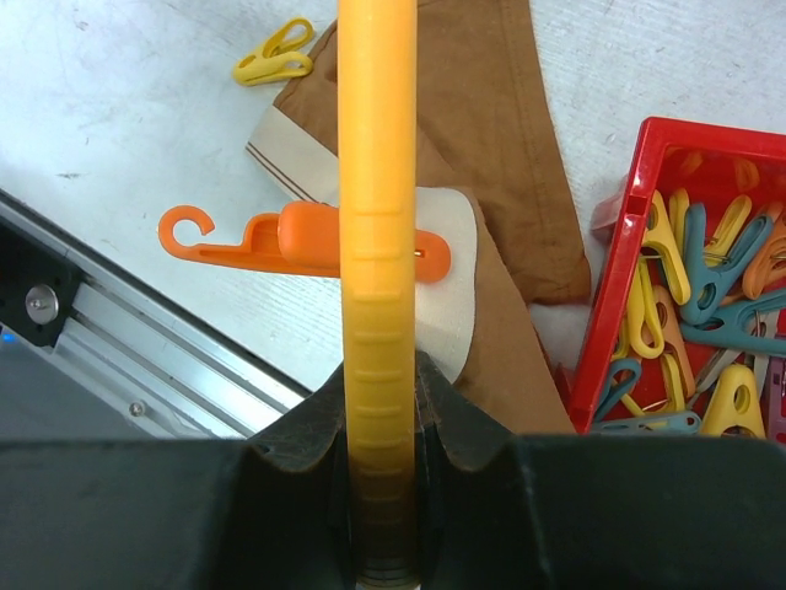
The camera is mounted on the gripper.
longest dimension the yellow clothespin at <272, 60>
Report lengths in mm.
About 50 mm, I think.

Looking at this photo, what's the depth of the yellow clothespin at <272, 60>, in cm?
Around 29.0 cm.

